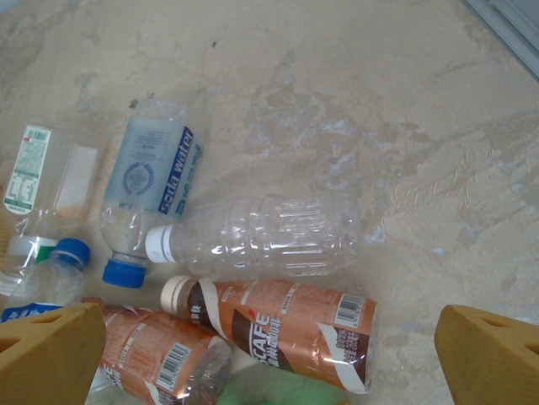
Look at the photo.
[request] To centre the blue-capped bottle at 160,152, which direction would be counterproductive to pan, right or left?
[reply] right
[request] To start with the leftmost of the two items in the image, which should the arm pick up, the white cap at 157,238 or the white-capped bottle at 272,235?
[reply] the white cap
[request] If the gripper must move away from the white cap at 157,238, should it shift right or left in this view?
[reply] right
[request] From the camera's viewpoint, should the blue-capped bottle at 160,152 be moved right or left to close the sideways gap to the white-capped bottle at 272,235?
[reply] right
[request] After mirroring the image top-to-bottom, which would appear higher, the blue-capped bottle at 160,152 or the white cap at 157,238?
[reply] the white cap
